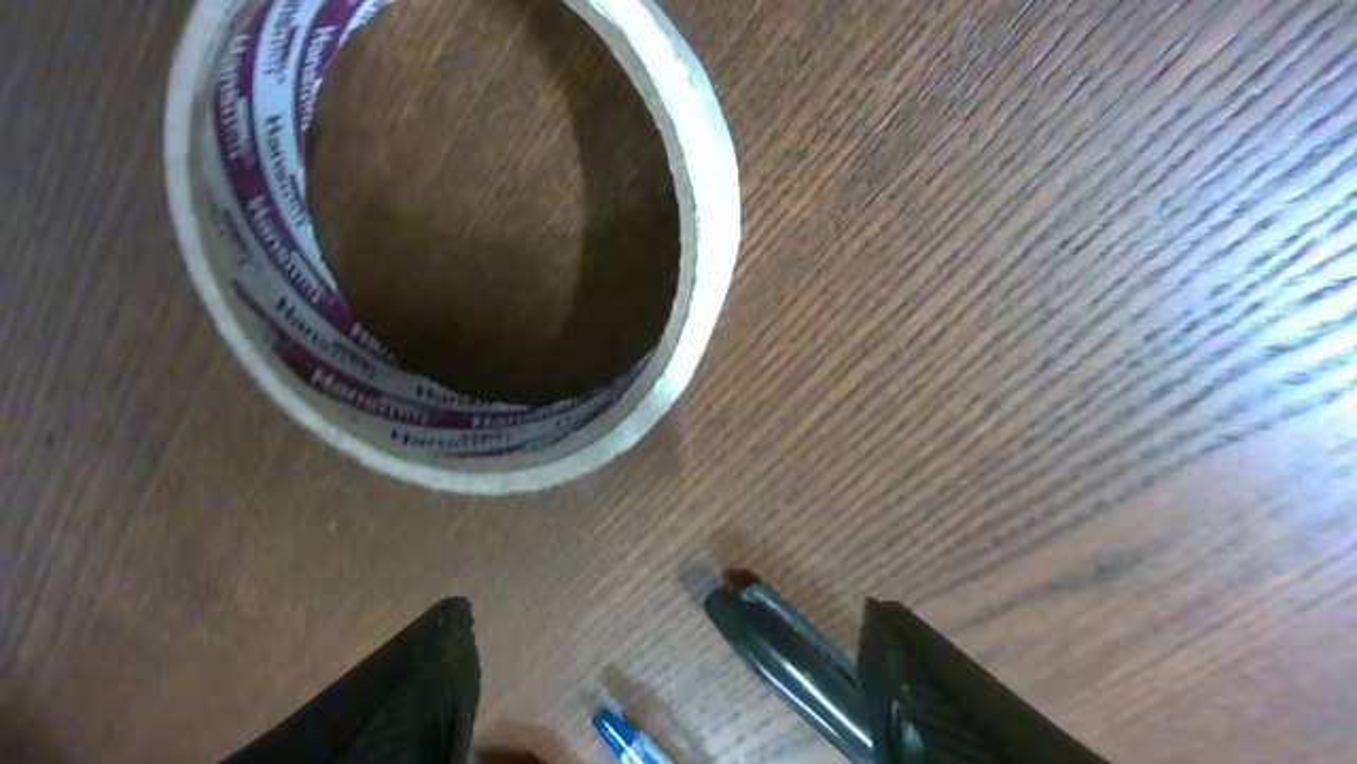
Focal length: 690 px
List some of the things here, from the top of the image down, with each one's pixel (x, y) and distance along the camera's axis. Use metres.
1. white tape roll: [247, 75], 0.108 m
2. black pen: [774, 639], 0.144 m

